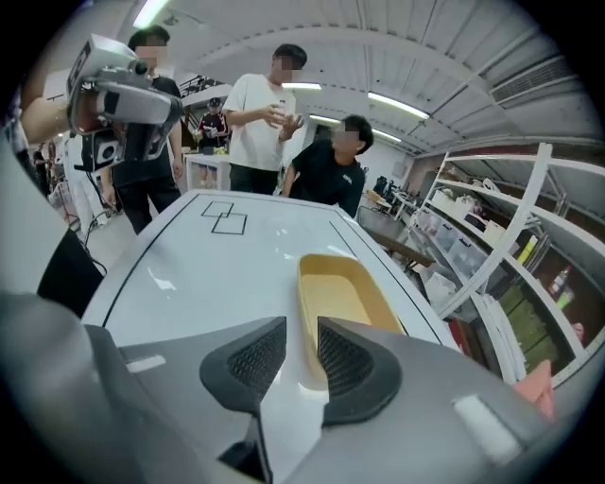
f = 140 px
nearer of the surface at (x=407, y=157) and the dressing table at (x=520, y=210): Dressing table not found.
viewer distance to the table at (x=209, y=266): 8.3 inches.
